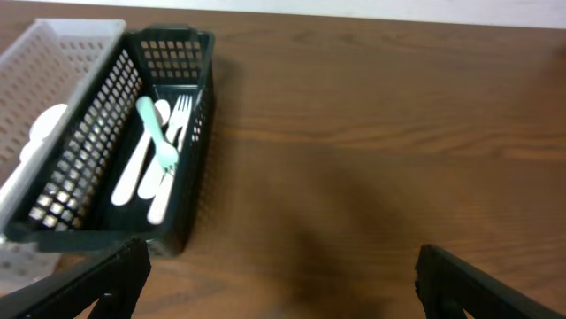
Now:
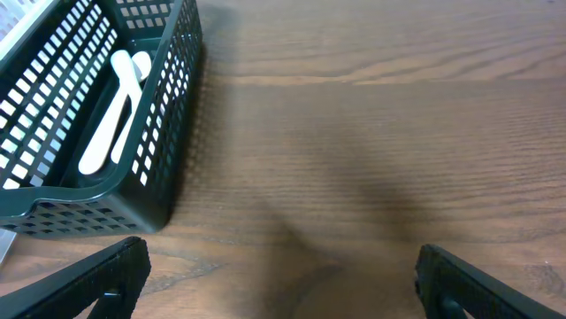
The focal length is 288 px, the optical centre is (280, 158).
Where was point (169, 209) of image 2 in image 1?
[184, 240]
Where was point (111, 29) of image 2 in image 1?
[138, 78]
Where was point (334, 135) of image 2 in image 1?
[314, 189]
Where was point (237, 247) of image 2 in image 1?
[235, 274]
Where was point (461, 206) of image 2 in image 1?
[400, 253]
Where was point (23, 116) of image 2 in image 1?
[76, 160]
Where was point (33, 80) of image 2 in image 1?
[84, 130]
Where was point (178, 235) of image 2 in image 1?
[190, 261]
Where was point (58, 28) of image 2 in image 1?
[103, 86]
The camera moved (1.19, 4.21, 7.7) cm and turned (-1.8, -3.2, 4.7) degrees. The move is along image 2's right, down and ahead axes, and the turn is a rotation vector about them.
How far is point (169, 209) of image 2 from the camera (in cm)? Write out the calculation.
Same point in image 1: (184, 240)
Lens distortion: small
With the camera's turn undone = (184, 240) rotated by (1.8, 3.2, -4.7) degrees = (209, 236)
Shift in x = 209 - 169 = 40 px
Pixels from centre = 209 - 280 = -71 px
Depth = (focal length * move right - pixels from centre * move ahead) / shift = (288 * 1.19 - (-71) * 7.7) / 40 = (342.72 - (-546.7)) / 40 = 889.42 / 40 = 22.2 cm
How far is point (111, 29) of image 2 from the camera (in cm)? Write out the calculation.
Same point in image 1: (138, 78)
Lens distortion: small
With the camera's turn undone = (138, 78) rotated by (1.8, 3.2, -4.7) degrees = (150, 81)
Shift in y = 81 - 29 = 52 px
Pixels from centre = 81 - 158 = -77 px
Depth = (focal length * move down - pixels from centre * move ahead) / shift = (288 * 4.21 - (-77) * 7.7) / 52 = (1212.48 - (-592.9)) / 52 = 1805.38 / 52 = 34.7 cm
